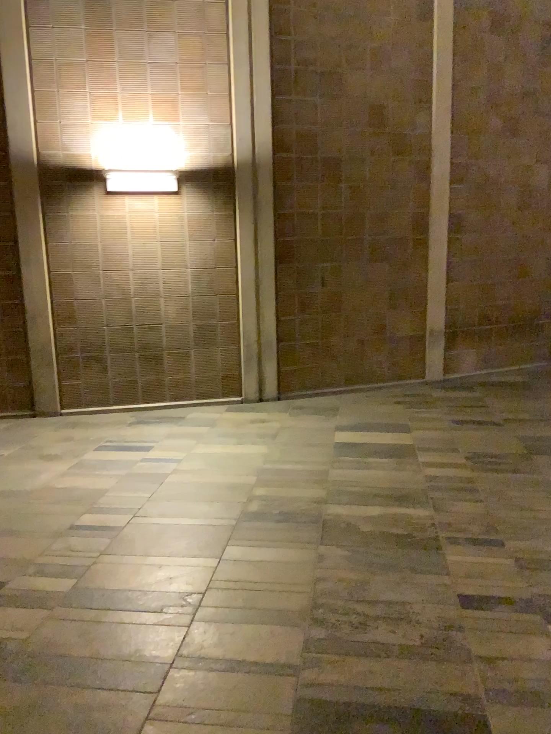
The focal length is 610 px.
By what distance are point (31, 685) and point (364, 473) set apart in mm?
2385

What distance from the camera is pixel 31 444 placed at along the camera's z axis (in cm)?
465

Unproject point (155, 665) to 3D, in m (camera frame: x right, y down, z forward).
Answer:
(-0.42, 1.08, 2.14)

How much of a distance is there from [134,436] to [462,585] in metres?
2.98

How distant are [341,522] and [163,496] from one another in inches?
43.3

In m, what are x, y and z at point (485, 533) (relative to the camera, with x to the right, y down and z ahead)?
(1.06, 0.87, 3.05)

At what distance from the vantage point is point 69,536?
10.3 feet

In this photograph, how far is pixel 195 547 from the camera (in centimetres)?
300

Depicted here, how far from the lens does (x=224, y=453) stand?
174 inches

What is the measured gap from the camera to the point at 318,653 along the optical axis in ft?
7.15

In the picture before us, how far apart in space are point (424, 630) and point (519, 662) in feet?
1.11

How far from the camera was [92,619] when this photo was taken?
2420 millimetres

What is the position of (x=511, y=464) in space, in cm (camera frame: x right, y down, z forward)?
(156, 70, 402)

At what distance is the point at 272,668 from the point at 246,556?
2.66 feet

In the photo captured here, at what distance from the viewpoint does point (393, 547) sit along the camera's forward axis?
2943 mm

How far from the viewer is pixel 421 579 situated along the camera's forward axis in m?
2.65

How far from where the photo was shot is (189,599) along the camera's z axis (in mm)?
2547
